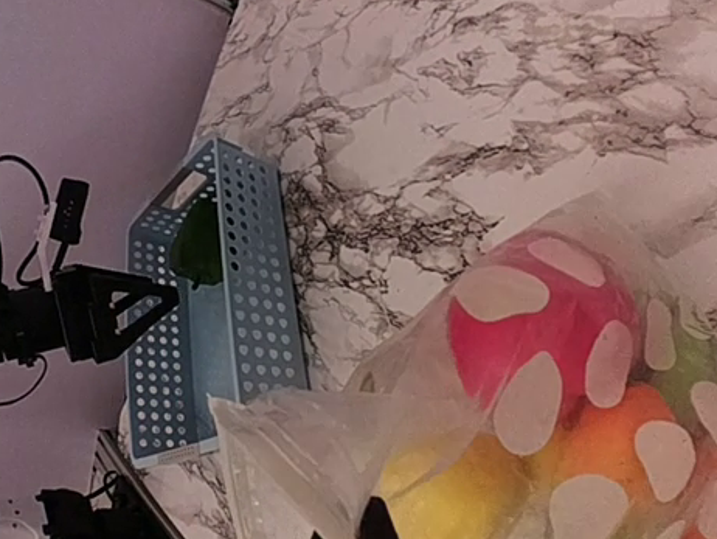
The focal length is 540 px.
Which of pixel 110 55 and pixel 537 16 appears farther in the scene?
pixel 110 55

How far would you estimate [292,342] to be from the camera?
1.501 ft

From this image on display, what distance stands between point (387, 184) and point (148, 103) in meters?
0.489

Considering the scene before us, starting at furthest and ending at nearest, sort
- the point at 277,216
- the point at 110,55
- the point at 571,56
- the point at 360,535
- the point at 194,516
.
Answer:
the point at 110,55 → the point at 194,516 → the point at 277,216 → the point at 571,56 → the point at 360,535

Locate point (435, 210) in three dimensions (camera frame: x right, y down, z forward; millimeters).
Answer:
(58, -44, 398)

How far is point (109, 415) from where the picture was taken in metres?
0.798

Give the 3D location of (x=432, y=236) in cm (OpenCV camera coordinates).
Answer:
(5.5, -2.4, 39.5)

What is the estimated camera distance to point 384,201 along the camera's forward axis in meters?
0.435

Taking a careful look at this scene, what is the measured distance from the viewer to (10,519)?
18.66 inches

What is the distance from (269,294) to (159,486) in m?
0.352

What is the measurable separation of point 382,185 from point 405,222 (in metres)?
0.044

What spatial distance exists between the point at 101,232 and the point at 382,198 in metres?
0.496

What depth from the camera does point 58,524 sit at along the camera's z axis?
20.22 inches

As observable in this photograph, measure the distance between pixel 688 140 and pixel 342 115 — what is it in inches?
12.43

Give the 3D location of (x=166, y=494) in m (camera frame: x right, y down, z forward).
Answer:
(-0.237, 0.283, 0.601)

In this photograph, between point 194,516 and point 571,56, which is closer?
point 571,56

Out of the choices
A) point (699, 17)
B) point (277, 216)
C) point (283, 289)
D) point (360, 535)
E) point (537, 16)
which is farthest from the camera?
point (277, 216)

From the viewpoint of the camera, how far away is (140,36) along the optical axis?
707mm

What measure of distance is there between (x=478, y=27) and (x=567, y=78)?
0.100 meters

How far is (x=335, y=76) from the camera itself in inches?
20.23

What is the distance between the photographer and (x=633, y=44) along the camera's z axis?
0.301 meters

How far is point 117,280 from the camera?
38.8 cm

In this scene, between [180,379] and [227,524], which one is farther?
[180,379]
